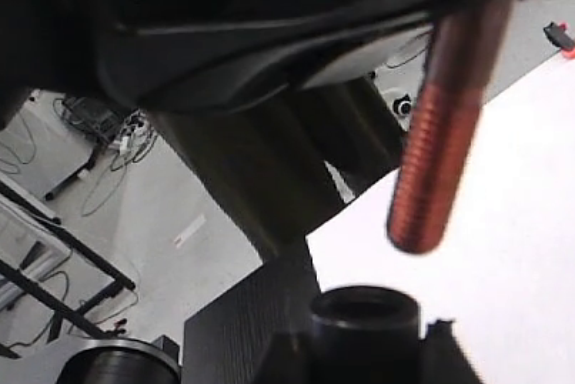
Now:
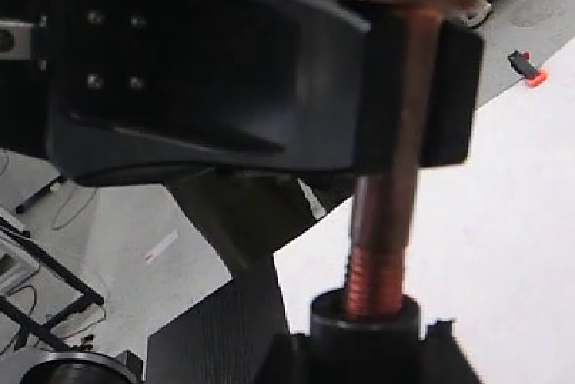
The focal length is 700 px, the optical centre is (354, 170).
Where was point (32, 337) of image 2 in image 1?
[66, 323]
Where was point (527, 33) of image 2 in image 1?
[553, 7]
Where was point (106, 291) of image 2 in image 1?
[137, 276]
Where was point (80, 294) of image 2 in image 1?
[112, 279]
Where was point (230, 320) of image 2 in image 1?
[265, 304]
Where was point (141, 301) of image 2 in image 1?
[172, 285]
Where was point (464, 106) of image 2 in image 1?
moved
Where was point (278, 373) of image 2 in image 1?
on the gripper
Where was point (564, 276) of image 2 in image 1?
out of view
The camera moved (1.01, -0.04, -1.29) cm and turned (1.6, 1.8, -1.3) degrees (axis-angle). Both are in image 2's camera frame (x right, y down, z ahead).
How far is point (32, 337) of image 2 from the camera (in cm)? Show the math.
Same point in image 1: (66, 323)
Lens distortion: small
Corrected for the turn = (66, 323) rotated by (-1.6, -1.8, 1.3) degrees = (34, 339)
Disparity in x = 34 - 32 = 2 px, too small to triangulate
Depth by eye ≈ 266.7 cm
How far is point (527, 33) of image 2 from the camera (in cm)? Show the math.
Same point in image 1: (553, 7)
Lens distortion: small
Corrected for the turn = (553, 7) rotated by (-1.6, -1.8, 1.3) degrees = (532, 33)
Disparity in x = 532 - 527 = 5 px, too small to triangulate
Depth by eye ≈ 238.3 cm
